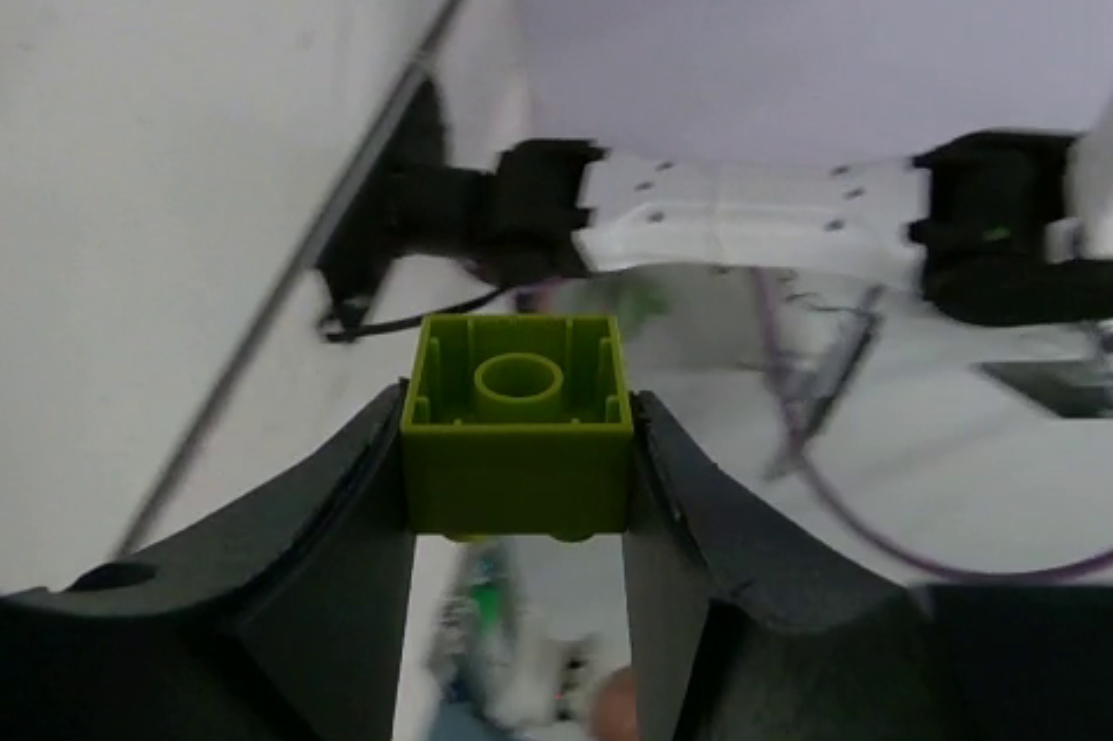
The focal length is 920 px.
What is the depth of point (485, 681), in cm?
109.9
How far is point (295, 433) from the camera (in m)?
0.542
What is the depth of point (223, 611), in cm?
6.2
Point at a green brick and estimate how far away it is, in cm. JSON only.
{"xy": [517, 428], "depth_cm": 12.4}
